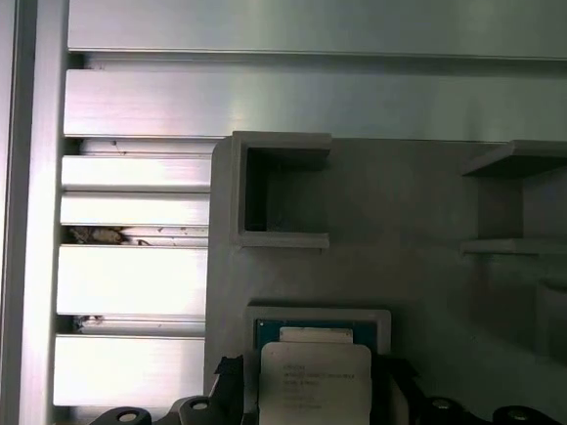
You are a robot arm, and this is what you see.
Can you tell how far the cpu near (315, 392) is from the camera?
(1) 27.7 centimeters
(2) 14.0 centimeters
(3) 55.0 centimeters
Answer: (2) 14.0 centimeters
Calculate the distance from point (560, 272) to the cpu near (315, 392).
(1) 6.1 centimeters
(2) 22.5 centimeters
(3) 11.7 centimeters
Answer: (3) 11.7 centimeters
What is the true 3D distance from point (475, 275) to the grey fixture plate near (417, 276)?
(1) 5.2 centimeters
(2) 1.2 centimeters
(3) 2.5 centimeters
(4) 11.0 centimeters
Answer: (3) 2.5 centimeters
